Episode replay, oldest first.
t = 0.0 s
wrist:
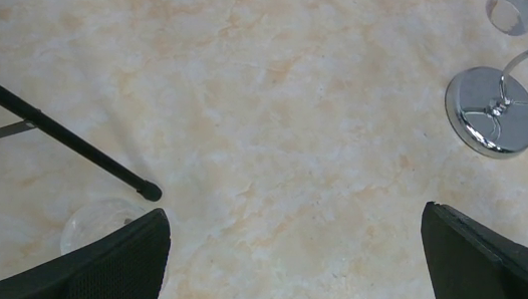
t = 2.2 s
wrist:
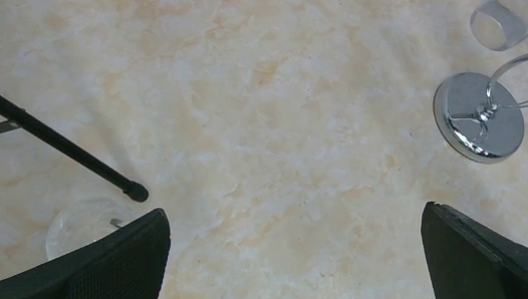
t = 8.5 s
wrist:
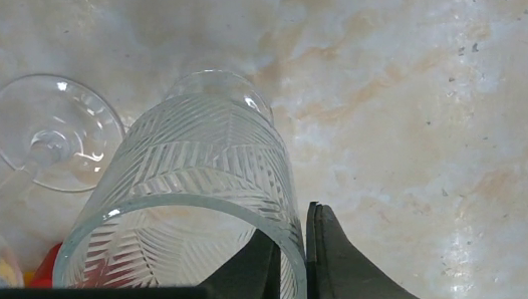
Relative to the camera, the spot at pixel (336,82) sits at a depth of 22.1cm.
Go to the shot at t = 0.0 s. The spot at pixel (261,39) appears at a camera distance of 60.3cm.
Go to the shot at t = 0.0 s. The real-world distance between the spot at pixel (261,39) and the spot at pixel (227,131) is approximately 15.1cm.
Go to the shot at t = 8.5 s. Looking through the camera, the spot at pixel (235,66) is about 21.8cm away.
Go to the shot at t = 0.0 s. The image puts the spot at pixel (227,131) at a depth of 53.9cm.
